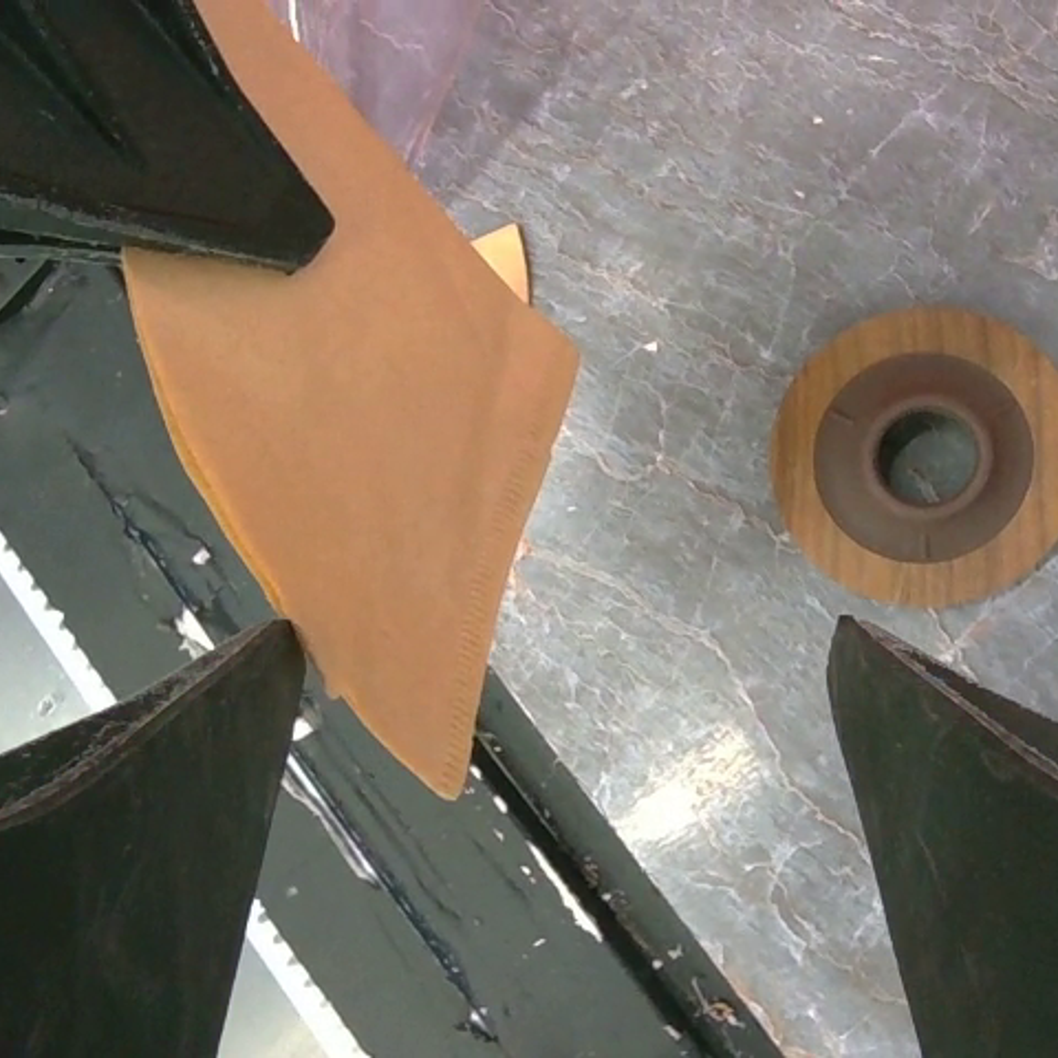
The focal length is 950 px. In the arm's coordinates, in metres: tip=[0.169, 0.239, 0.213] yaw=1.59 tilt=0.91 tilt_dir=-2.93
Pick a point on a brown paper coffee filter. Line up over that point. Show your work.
Brown paper coffee filter: at (366, 375)
Where the gripper would land: (701, 578)
Offset right in the image ~ -0.035 m
Offset up in the image ~ 0.046 m
Image right, in the arm's axes = (cos(yaw), sin(yaw)) = (cos(1.59), sin(1.59)) = (-0.019, 1.000)
Image up, in the arm's axes = (-sin(yaw), cos(yaw)) = (-1.000, -0.019)
Move = offset right * image right + offset up * image up = -0.035 * (-0.019, 1.000) + 0.046 * (-1.000, -0.019) = (-0.045, -0.036) m
Target = tip + move = (0.169, 0.239) + (-0.045, -0.036) = (0.124, 0.203) m
Distance to move = sqrt((-0.045)**2 + (-0.036)**2) = 0.058 m
Lined up before moving (within 0.02 m)? 0.058 >= 0.02, so no
